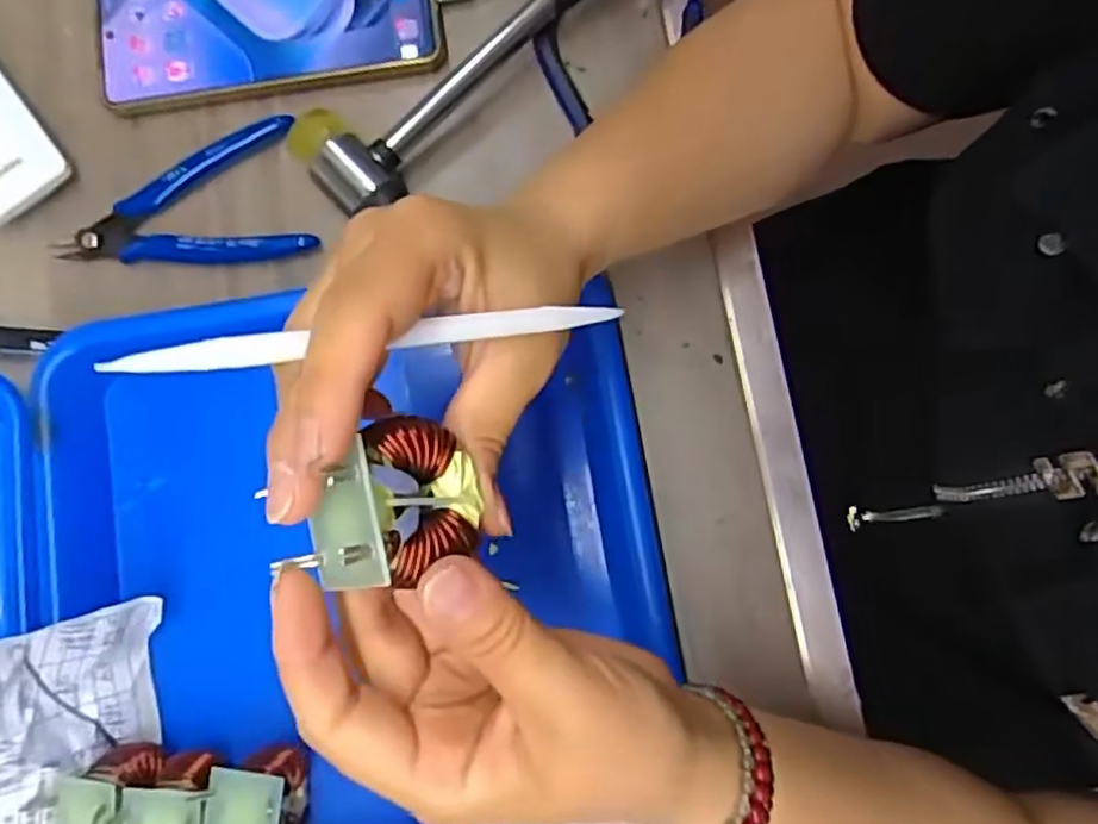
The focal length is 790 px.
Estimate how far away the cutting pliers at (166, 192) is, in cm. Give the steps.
Edges: (58, 256), (292, 116)
True size across the view: about 12.7 cm
Size in pixels = sqrt((292 - 58)^2 + (256 - 116)^2) = 273 px
Depth = focal length * true size / size in pixels = 790 * 12.7 / 273 = 36.8 cm
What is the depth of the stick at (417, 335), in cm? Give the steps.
Edges: (93, 368), (621, 311)
True size across the view: about 13.8 cm
Size in pixels = sqrt((621 - 93)^2 + (368 - 311)^2) = 531 px
Depth = focal length * true size / size in pixels = 790 * 13.8 / 531 = 20.5 cm
